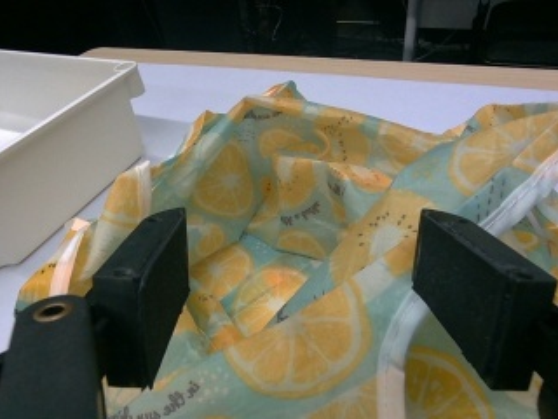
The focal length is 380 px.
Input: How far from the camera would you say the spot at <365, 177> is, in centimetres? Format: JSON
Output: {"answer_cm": 19.7}
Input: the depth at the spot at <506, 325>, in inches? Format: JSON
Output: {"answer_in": 2.7}
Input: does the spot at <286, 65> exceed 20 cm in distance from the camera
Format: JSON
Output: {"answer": true}
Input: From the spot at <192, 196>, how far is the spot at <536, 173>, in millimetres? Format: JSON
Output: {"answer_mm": 165}
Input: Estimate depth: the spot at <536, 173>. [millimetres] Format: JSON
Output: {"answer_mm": 120}
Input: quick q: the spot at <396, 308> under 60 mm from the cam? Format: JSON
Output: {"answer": false}
